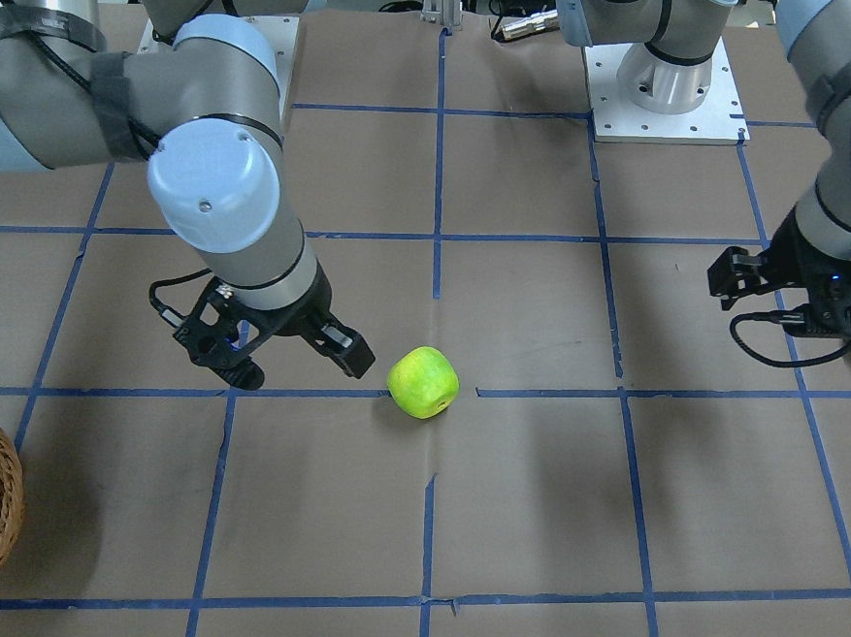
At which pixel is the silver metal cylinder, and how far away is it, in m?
(528, 24), 1.175 m
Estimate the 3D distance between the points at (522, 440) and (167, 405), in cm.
43.8
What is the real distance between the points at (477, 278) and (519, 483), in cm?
28.8
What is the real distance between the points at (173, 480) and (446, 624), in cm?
35.6
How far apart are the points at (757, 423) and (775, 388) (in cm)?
5.5
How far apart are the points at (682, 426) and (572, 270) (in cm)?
25.7
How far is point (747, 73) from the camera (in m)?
1.167
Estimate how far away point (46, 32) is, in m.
0.476
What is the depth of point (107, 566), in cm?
73.9
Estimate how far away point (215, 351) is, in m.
0.548
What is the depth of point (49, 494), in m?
0.771
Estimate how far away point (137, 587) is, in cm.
72.6
